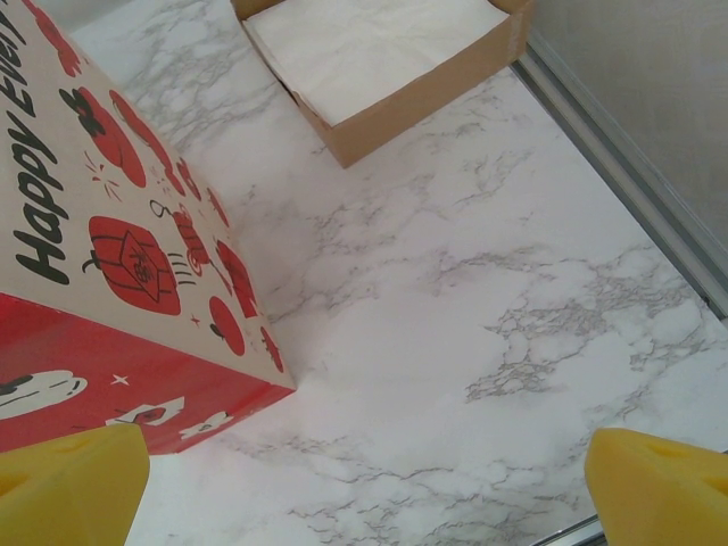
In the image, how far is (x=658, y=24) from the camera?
13.18 inches

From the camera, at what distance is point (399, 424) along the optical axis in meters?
0.33

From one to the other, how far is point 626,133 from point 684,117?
0.204 ft

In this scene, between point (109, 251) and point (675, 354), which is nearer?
point (109, 251)

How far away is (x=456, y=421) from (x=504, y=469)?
0.04m

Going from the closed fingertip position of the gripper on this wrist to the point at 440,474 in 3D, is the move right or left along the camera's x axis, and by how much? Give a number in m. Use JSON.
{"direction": "right", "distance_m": 0.054}

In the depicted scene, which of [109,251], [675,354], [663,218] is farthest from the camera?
[663,218]

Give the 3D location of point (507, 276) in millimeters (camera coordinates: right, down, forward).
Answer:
(114, 0, 352)

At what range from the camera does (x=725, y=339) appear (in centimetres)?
31.0

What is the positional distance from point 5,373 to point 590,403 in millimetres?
328

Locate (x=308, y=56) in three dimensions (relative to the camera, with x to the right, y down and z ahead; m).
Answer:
(-0.053, -0.213, 0.430)

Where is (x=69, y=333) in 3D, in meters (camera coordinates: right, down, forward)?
(-0.095, 0.019, 0.144)

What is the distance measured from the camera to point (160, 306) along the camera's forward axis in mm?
193

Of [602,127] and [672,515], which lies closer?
[672,515]

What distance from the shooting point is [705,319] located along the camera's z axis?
1.038 feet

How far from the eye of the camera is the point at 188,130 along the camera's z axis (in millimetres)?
467

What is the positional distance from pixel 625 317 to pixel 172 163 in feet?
1.15

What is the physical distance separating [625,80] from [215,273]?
0.38 meters

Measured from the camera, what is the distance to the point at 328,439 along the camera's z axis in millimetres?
336

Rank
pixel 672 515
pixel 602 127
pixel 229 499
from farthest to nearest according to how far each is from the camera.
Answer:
pixel 602 127 > pixel 229 499 > pixel 672 515

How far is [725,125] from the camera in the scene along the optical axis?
32.1 cm

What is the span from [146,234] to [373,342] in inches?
7.68

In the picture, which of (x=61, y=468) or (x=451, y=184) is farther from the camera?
(x=451, y=184)

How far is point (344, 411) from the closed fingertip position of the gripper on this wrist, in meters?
0.26

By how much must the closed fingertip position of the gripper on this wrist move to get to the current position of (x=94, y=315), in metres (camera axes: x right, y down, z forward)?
(-0.089, -0.023, 0.053)

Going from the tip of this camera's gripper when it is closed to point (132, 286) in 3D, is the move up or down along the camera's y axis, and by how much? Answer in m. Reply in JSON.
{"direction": "up", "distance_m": 0.032}

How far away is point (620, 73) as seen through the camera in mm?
391
